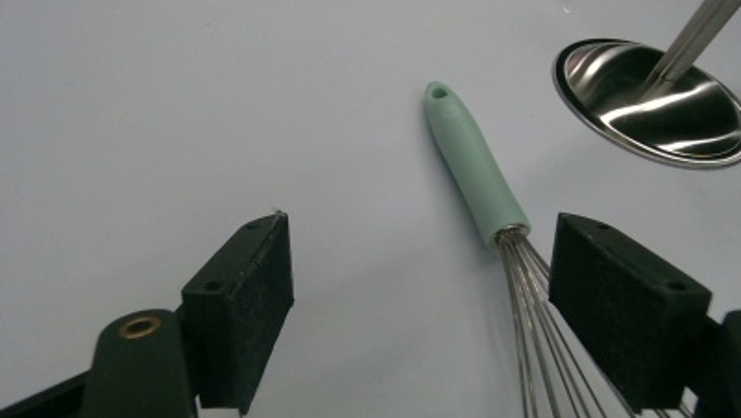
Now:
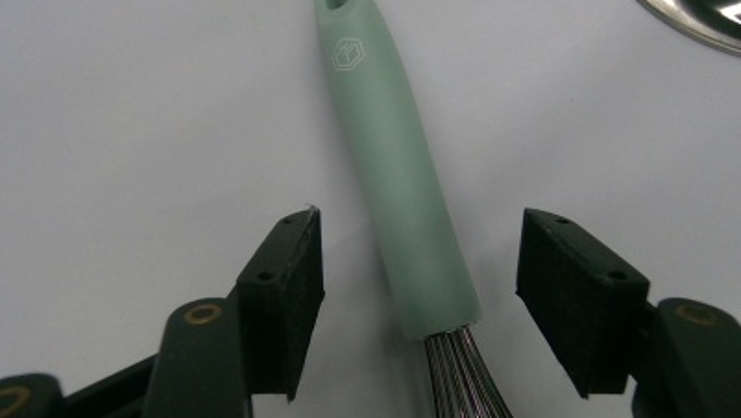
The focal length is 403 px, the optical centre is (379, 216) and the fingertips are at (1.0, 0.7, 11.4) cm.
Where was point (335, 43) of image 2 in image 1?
[441, 108]
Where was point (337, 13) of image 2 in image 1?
[439, 99]
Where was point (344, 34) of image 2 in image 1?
[447, 105]
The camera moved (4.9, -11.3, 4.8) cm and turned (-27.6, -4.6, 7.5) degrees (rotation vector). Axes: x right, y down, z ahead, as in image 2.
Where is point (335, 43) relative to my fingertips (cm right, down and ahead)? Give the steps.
Match in image 1: (441, 108)
Lens distortion: small
Without the rotation = (441, 108) rotated by (27.6, 4.6, -7.5) degrees = (465, -173)
Parallax in y = -173 - 43 = -216 px
Pixels from centre = -173 - 216 = -389 px
Depth = (focal length * move down - pixels from centre * move ahead) / parallax = (403 * (-11.3) - (-389) * 4.8) / (-216) = (-4553.9 - (-1867.2)) / (-216) = -2686.7 / (-216) = 12.4 cm
Right of the camera = (x - centre x) * depth / focal length = (335 - 379) * 12.4 / 403 = -1.4 cm
Down from the camera = (y - centre y) * depth / focal length = (43 - 216) * 12.4 / 403 = -5.3 cm
From the fingertips = (right, down, depth) - fingertips = (-1.4, -5.3, 12.4) - (1.0, 0.7, 11.4) = (-2.4, -6.0, 1.0) cm
If I closed now, would that point be between the fingertips? no
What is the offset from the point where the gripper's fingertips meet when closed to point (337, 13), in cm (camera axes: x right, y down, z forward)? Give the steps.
Match in image 1: (439, 99)
Lens distortion: small
Without the rotation = (439, 99) rotated by (27.6, 4.6, -7.5) degrees = (462, -188)
Parallax in y = -188 - 13 = -201 px
Pixels from centre = -188 - 216 = -404 px
Depth = (focal length * move down - pixels from centre * move ahead) / parallax = (403 * (-11.3) - (-404) * 4.8) / (-201) = (-4553.9 - (-1939.2)) / (-201) = -2614.7 / (-201) = 13.0 cm
Right of the camera = (x - centre x) * depth / focal length = (337 - 379) * 13.0 / 403 = -1.4 cm
Down from the camera = (y - centre y) * depth / focal length = (13 - 216) * 13.0 / 403 = -6.5 cm
From the fingertips = (right, down, depth) - fingertips = (-1.4, -6.5, 13.0) - (1.0, 0.7, 11.4) = (-2.4, -7.2, 1.6) cm
If I closed now, would that point be between the fingertips? no
